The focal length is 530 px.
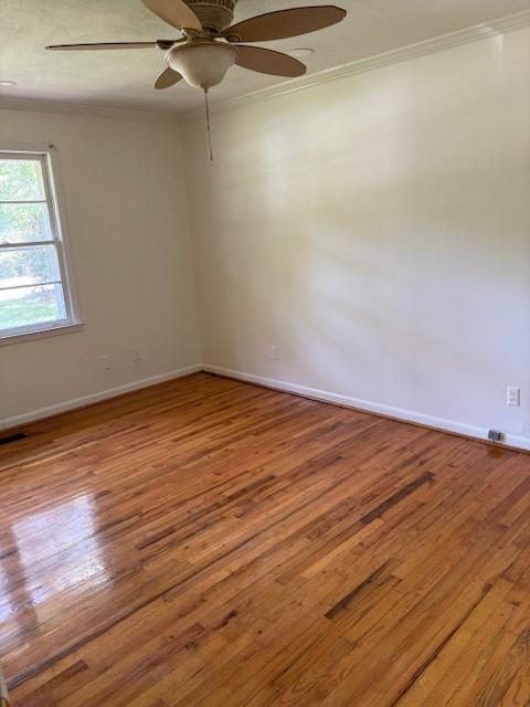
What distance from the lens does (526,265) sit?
3.14 meters

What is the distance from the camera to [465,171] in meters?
3.29

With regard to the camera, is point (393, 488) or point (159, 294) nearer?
point (393, 488)

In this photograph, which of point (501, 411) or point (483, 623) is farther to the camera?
point (501, 411)

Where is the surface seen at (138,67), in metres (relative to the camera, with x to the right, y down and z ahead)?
(-0.80, -1.82, 3.39)

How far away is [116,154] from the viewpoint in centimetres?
473

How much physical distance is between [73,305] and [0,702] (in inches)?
162

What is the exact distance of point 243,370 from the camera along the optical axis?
17.2ft

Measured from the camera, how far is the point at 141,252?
5035mm

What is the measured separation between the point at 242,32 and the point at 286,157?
2.25 meters

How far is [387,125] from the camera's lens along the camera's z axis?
3619mm

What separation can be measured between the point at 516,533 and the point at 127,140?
170 inches

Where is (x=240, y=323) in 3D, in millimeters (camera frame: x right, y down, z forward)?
(-239, -292, 5133)

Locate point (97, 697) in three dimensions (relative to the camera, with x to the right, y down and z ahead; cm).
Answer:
(-56, 115, 178)

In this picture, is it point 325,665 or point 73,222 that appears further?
point 73,222

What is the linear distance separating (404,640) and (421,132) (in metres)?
2.94

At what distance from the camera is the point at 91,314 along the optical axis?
476 centimetres

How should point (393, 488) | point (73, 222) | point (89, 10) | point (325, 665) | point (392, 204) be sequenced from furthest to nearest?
point (73, 222), point (392, 204), point (393, 488), point (89, 10), point (325, 665)

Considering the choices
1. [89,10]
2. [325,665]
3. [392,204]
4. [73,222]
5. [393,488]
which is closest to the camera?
[325,665]

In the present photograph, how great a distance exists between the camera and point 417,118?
11.3 ft

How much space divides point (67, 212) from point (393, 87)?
2757 mm

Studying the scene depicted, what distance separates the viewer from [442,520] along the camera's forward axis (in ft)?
8.71

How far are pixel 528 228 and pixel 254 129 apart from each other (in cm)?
241
